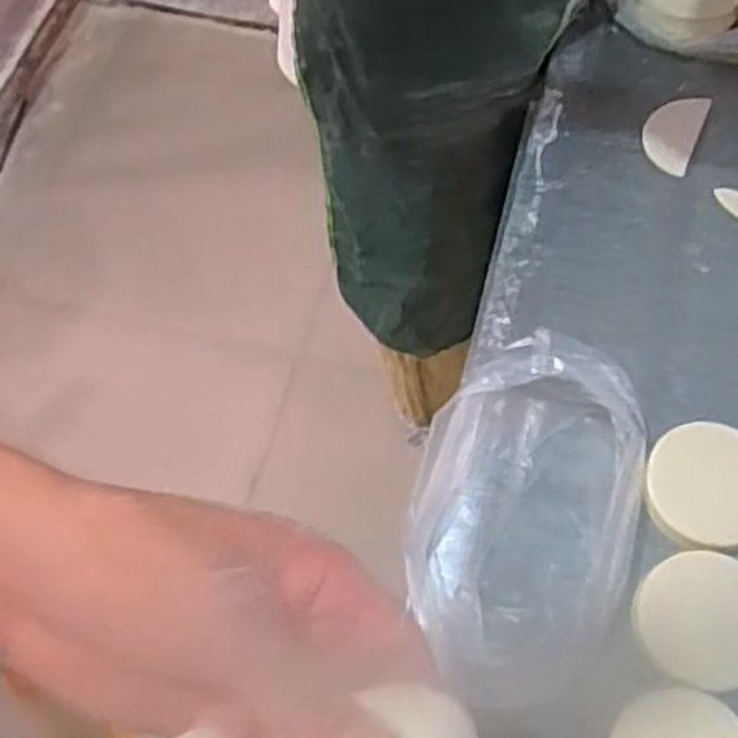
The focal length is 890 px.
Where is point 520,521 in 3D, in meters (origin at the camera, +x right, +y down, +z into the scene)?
(0.104, 0.105, 0.607)

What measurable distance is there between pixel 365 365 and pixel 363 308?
48.0cm

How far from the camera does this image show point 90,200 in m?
1.936

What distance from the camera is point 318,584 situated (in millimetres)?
302

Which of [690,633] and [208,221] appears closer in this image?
[690,633]

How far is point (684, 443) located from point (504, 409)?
12.5 cm

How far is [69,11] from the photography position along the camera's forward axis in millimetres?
2067

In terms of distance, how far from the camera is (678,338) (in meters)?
0.665

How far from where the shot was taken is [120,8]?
219.0 cm

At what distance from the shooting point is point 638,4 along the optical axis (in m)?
0.816

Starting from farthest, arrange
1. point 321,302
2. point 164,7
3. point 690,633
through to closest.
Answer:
1. point 164,7
2. point 321,302
3. point 690,633

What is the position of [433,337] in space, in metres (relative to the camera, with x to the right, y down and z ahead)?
(0.082, -0.040, 1.137)

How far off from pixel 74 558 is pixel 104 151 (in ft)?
6.095

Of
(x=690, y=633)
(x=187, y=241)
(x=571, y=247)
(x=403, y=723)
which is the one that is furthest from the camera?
(x=187, y=241)

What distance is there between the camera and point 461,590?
58.7 cm

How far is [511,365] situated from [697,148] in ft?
0.963

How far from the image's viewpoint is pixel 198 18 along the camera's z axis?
2150mm

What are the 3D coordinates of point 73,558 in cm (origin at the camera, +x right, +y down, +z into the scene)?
(-8.9, 5.7, 27.2)

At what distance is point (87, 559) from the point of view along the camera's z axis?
271 mm

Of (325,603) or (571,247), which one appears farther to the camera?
(571,247)

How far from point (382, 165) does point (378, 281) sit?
0.207 meters

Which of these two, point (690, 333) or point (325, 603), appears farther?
point (690, 333)

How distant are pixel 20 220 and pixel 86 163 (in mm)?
192
